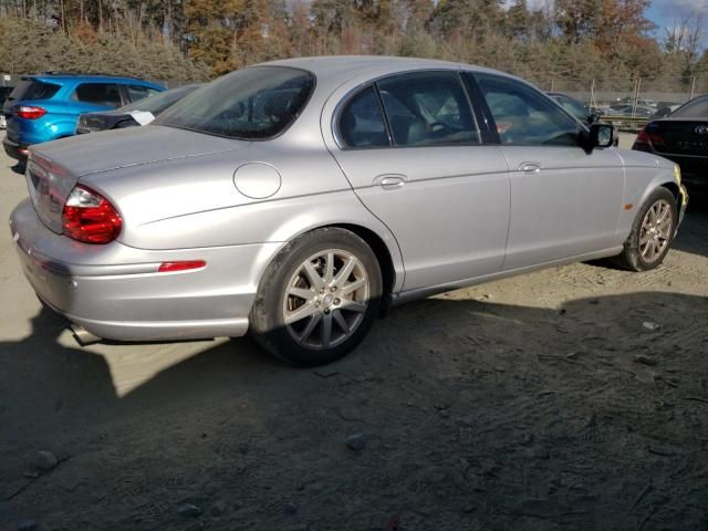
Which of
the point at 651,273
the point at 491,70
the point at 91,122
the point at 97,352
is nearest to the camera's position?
the point at 97,352

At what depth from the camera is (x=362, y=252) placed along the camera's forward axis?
137 inches

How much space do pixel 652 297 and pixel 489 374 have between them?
197 centimetres

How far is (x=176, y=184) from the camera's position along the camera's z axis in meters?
2.91

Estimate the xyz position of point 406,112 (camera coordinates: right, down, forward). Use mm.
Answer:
(301, -879, 3744)

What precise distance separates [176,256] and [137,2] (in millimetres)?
69642

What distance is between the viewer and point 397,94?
3.73 metres

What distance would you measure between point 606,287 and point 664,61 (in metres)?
50.1

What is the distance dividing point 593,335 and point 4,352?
11.2ft

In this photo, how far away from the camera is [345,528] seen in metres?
2.27

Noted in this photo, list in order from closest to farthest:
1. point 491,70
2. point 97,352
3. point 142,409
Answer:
point 142,409
point 97,352
point 491,70

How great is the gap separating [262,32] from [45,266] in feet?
192

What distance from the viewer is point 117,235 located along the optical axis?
9.27ft

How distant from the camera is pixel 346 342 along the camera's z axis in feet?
11.6

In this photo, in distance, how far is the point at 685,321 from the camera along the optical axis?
14.0 feet

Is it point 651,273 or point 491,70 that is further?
point 651,273

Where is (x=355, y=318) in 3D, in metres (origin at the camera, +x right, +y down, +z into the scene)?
(0.01, 0.29, 3.57)

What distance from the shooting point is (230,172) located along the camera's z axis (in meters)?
3.04

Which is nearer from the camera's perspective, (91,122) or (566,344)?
(566,344)

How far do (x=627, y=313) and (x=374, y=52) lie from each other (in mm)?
59684

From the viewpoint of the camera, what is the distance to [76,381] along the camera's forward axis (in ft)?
10.8

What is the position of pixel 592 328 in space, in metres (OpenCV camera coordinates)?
(1.51, 0.40, 4.14)

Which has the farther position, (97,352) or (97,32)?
(97,32)
